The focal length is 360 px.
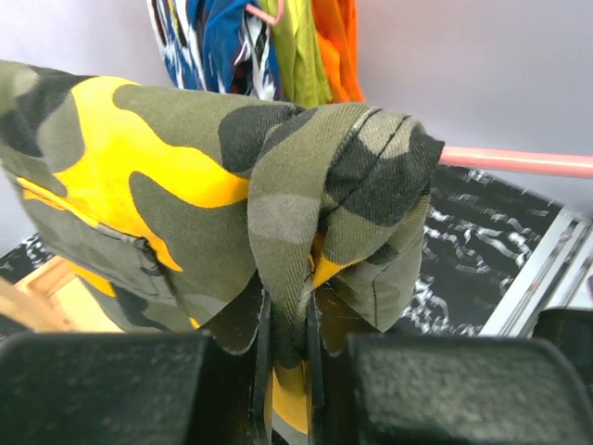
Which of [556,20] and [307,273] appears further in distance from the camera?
[556,20]

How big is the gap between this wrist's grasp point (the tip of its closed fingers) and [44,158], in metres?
0.122

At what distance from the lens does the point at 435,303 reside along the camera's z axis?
18.59 inches

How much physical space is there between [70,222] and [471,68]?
1.822ft

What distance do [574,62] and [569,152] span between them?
5.12 inches

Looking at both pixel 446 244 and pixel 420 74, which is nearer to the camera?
pixel 446 244

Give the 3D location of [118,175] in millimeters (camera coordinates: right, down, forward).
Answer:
(-71, -20, 142)

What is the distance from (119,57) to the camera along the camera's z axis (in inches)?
25.46

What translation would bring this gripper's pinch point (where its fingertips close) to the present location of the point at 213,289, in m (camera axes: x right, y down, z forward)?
(-0.033, 0.007, 0.002)

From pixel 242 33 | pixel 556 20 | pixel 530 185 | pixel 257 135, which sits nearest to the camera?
pixel 257 135

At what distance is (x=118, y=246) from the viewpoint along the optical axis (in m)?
0.169

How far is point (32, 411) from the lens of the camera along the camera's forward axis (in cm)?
3.0

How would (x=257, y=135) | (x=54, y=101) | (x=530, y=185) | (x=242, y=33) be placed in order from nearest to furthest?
1. (x=257, y=135)
2. (x=54, y=101)
3. (x=242, y=33)
4. (x=530, y=185)

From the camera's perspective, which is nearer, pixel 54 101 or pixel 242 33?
pixel 54 101

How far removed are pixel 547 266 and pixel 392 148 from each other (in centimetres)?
50.7

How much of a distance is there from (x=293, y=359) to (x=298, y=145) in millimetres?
60

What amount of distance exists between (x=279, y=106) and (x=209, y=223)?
0.048m

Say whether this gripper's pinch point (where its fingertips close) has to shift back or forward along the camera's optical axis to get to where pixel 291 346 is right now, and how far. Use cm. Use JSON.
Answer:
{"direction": "back", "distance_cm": 4.7}

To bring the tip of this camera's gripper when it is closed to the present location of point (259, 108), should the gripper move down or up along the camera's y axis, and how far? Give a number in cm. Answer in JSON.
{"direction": "up", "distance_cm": 5.6}

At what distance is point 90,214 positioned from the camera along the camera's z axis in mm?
167

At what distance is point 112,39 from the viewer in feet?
2.045

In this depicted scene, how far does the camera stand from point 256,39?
34.4 centimetres

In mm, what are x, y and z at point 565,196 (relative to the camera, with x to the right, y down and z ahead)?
(404, -45, 539)

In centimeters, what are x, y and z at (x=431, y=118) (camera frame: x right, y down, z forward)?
(23.4, -18.9, 63.1)

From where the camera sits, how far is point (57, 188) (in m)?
0.168

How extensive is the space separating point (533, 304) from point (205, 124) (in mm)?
487

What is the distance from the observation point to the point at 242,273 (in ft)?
0.449
